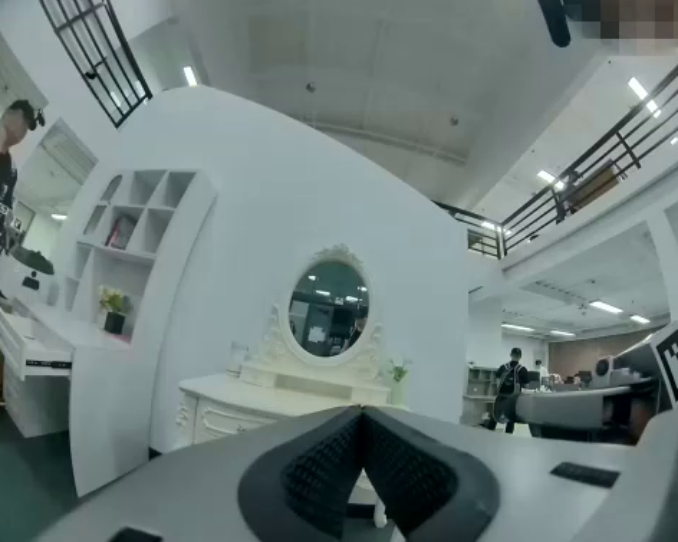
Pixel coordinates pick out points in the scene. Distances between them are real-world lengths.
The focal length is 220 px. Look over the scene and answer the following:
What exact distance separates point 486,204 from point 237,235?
240.55 inches

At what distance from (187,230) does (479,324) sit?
5260 mm

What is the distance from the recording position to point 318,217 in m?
1.476

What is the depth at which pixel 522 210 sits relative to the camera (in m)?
3.015

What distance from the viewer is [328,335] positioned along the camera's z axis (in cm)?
119.2

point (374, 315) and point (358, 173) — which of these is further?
point (358, 173)

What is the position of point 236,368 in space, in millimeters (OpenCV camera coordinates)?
(-545, 495, 1016)

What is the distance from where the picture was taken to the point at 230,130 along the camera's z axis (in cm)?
180.1

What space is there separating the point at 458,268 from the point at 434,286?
0.266 metres

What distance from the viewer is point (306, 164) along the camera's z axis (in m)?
1.658

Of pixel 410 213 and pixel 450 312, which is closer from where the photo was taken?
pixel 450 312

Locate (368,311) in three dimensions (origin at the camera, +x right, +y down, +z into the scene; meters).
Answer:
(0.172, 0.237, 1.245)

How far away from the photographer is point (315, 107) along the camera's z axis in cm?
448.3

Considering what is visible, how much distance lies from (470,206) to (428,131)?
2.243 meters

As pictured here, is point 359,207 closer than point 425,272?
No

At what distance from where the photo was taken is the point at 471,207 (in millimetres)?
5160

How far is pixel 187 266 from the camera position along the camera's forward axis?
1.313m

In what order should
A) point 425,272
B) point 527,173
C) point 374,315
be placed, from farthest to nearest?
1. point 527,173
2. point 425,272
3. point 374,315

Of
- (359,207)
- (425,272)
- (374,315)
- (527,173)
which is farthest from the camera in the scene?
(527,173)

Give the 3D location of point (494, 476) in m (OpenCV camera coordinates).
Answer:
(0.039, 0.052, 0.032)

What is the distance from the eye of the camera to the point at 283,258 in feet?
4.466

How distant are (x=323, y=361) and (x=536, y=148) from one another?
5.722 metres

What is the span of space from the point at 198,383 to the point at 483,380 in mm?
4943
